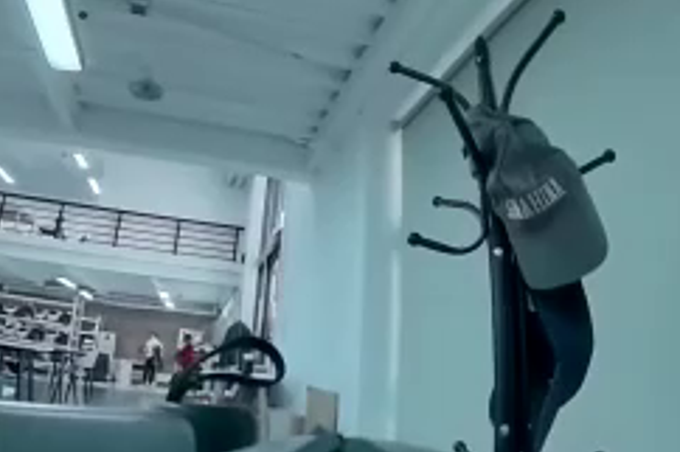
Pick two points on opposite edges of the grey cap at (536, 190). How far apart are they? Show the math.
Physical span ≈ 22.8 cm
Edge pixels: (503, 115), (576, 280)
Span in pixels = √((576 - 503)² + (280 - 115)²) = 180 px
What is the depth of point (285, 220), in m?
3.446
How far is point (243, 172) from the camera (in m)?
3.267
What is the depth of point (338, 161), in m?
2.879
